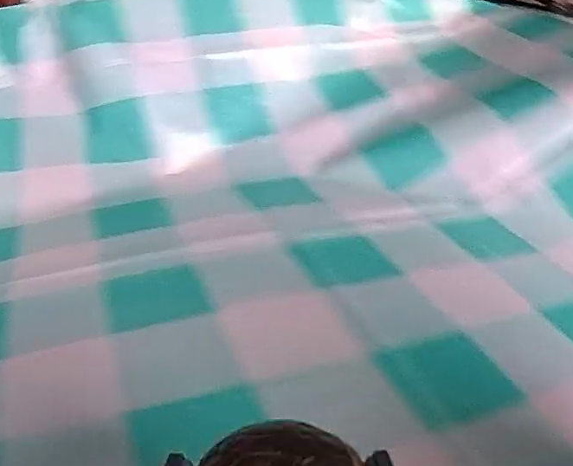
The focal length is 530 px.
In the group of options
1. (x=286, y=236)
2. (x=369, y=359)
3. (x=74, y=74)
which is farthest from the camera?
(x=74, y=74)

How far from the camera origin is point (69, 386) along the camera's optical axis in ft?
0.715

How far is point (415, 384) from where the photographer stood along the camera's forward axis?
22.4cm

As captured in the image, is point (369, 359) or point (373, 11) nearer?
point (369, 359)

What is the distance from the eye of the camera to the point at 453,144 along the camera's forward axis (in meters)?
0.415

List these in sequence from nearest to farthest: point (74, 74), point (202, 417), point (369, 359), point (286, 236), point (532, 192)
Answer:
1. point (202, 417)
2. point (369, 359)
3. point (286, 236)
4. point (532, 192)
5. point (74, 74)

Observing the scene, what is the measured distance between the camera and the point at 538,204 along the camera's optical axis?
38.5cm

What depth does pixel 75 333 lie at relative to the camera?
0.253 metres

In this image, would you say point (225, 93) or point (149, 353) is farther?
point (225, 93)

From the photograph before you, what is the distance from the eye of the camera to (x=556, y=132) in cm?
38.9

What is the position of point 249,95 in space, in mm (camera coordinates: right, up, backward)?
(-33, 128, -483)

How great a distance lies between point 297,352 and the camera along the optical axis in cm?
24.3

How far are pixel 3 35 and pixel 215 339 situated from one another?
0.356 m

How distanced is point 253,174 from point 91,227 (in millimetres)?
145

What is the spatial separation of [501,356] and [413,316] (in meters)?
0.051

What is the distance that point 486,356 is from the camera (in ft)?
0.796

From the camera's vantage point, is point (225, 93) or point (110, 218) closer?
point (110, 218)

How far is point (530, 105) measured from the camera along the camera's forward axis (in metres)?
0.402

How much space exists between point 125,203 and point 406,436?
285mm

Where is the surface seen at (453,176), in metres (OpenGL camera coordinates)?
(0.132, 0.049, -0.412)

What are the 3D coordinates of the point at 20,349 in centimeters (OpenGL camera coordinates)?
(-13.5, -5.4, -24.2)

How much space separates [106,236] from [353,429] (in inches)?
8.86
